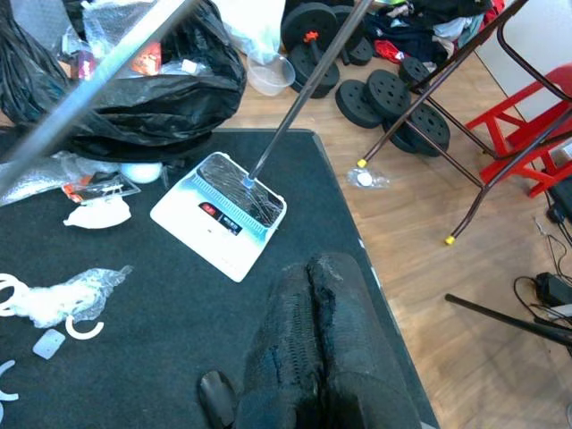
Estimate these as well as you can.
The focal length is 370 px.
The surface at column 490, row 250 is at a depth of 129 cm.
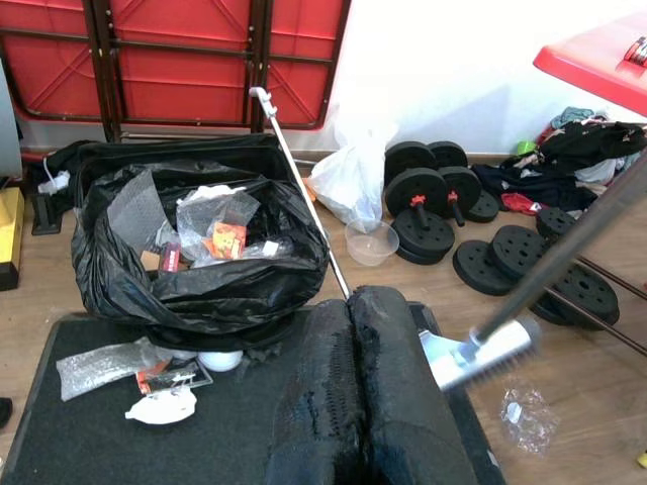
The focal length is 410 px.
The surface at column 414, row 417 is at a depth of 6 cm.
